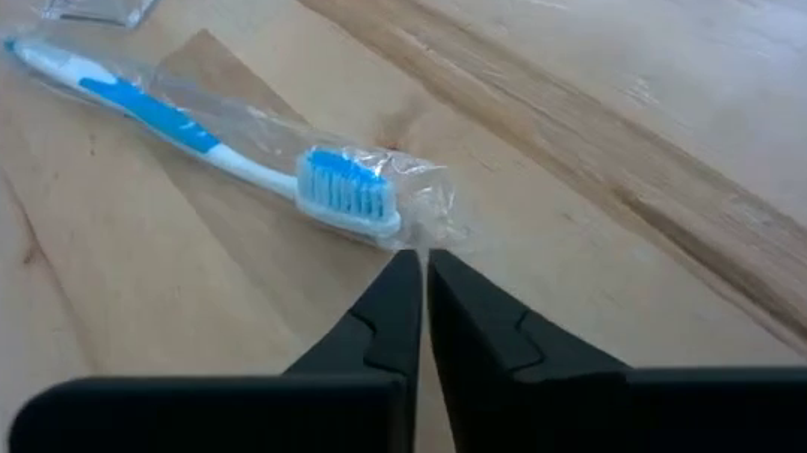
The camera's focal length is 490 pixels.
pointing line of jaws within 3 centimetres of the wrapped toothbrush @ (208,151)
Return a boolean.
false

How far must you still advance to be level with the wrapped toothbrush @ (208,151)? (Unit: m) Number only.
0.050

